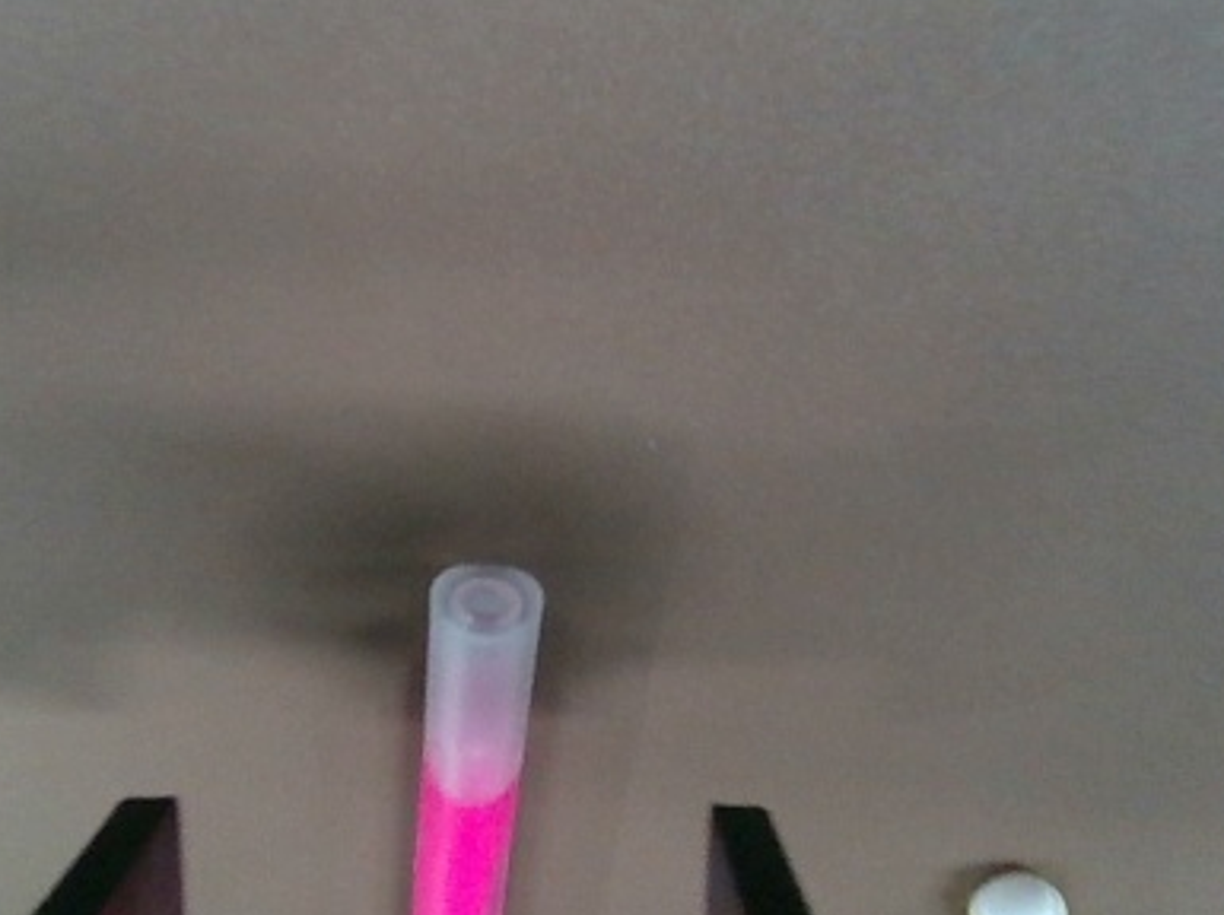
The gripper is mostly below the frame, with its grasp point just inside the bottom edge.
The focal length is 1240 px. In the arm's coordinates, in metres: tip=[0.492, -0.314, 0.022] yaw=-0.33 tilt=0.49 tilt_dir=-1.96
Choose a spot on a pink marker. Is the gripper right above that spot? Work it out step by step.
Pink marker: at (465, 846)
Spot straight below the gripper: (451, 772)
Offset right in the picture: about 0.002 m
Offset up in the picture: about -0.017 m
Picture right, in the arm's axes = (cos(yaw), sin(yaw)) = (cos(-0.33), sin(-0.33)) = (0.946, -0.324)
Picture up, in the arm's axes = (-sin(yaw), cos(yaw)) = (0.324, 0.946)
Move = offset right * picture right + offset up * picture up = 0.002 * (0.946, -0.324) + (-0.017) * (0.324, 0.946) = (-0.004, -0.017) m
Goal = tip + move = (0.492, -0.314) + (-0.004, -0.017) = (0.488, -0.331) m
Length of the move = sqrt((-0.004)^2 + (-0.017)^2) = 0.017 m
Lined up (within 0.02 m)? 0.017 < 0.02, so yes
